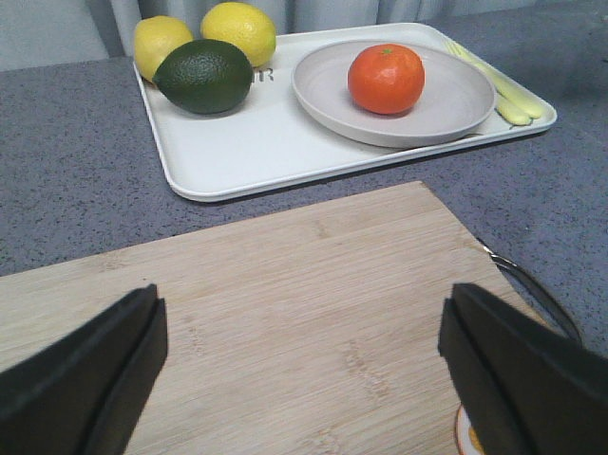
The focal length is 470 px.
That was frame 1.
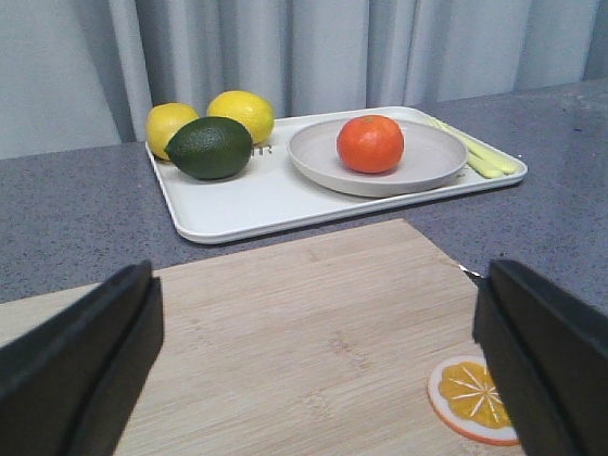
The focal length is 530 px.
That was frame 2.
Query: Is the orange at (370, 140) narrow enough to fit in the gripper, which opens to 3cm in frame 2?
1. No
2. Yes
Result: 1.
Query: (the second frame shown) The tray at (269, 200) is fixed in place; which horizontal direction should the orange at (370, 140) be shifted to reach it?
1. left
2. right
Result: 1.
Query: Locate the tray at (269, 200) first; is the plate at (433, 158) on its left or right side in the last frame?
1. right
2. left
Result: 1.
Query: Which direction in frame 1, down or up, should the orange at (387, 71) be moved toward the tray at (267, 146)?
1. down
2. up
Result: 1.
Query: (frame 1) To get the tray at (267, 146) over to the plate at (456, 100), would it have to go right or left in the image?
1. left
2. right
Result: 2.
